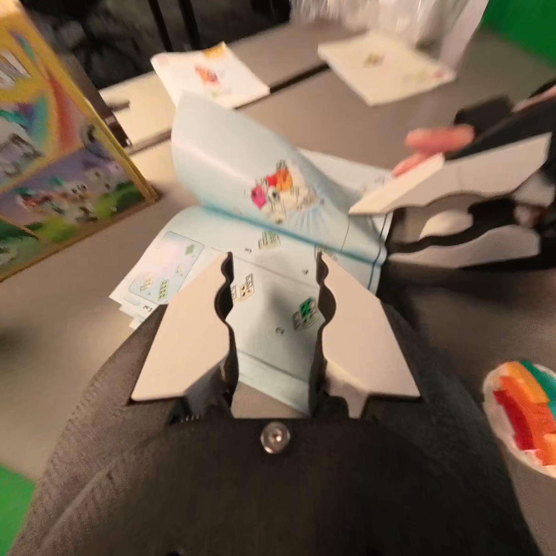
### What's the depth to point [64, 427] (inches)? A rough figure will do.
Depth: 6 inches.

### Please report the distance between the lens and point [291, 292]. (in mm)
187 millimetres, roughly.

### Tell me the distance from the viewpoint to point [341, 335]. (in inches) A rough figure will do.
Looks like 3 inches.

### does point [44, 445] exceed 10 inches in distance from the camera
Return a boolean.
false

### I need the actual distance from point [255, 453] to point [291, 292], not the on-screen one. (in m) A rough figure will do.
Just about 0.14 metres.

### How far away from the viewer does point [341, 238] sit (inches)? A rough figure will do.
Roughly 7 inches.

